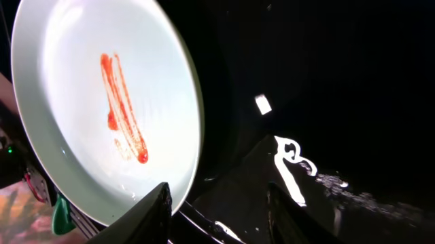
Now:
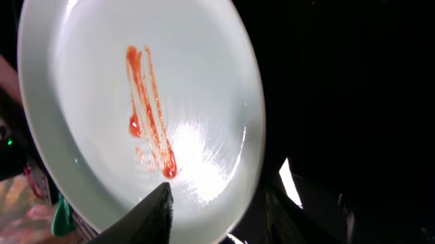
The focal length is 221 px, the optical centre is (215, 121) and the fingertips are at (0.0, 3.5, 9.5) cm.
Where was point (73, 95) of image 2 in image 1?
[60, 99]
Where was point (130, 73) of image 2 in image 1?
[105, 76]
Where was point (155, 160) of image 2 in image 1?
[130, 149]
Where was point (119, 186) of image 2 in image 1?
[105, 176]
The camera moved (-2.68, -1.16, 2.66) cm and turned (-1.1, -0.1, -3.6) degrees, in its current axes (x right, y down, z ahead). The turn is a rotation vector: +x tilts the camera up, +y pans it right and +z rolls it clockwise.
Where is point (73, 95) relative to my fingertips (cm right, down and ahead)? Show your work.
Match in image 1: (60, 99)
Lens distortion: small
Without the rotation = (60, 99) rotated by (1.1, 0.1, 3.6) degrees = (62, 85)
Shift in x = 62 - 73 = -11 px
Pixels from centre = 62 - 215 = -153 px
Depth = (focal length * move right - pixels from centre * move ahead) / shift = (221 * (-2.68) - (-153) * 2.66) / (-11) = (-592.28 - (-406.98)) / (-11) = -185.3 / (-11) = 16.8 cm
Right of the camera = (x - centre x) * depth / focal length = (73 - 215) * 16.8 / 221 = -10.8 cm
Down from the camera = (y - centre y) * depth / focal length = (95 - 121) * 16.8 / 221 = -2.0 cm
From the fingertips = (right, down, depth) - fingertips = (-10.8, -2.0, 16.8) - (0.0, 3.5, 9.5) = (-10.8, -5.5, 7.3) cm
Is that point where the fingertips would close? no
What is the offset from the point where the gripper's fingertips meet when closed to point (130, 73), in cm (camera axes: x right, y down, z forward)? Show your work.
Match in image 1: (105, 76)
Lens distortion: small
Without the rotation = (105, 76) rotated by (1.1, 0.1, 3.6) degrees = (108, 65)
Shift in x = 108 - 130 = -22 px
Pixels from centre = 108 - 215 = -107 px
Depth = (focal length * move right - pixels from centre * move ahead) / shift = (221 * (-2.68) - (-107) * 2.66) / (-22) = (-592.28 - (-284.62)) / (-22) = -307.66 / (-22) = 14.0 cm
Right of the camera = (x - centre x) * depth / focal length = (130 - 215) * 14.0 / 221 = -5.4 cm
Down from the camera = (y - centre y) * depth / focal length = (73 - 121) * 14.0 / 221 = -3.0 cm
From the fingertips = (right, down, depth) - fingertips = (-5.4, -3.0, 14.0) - (0.0, 3.5, 9.5) = (-5.4, -6.5, 4.5) cm
Is that point where the fingertips would close? no
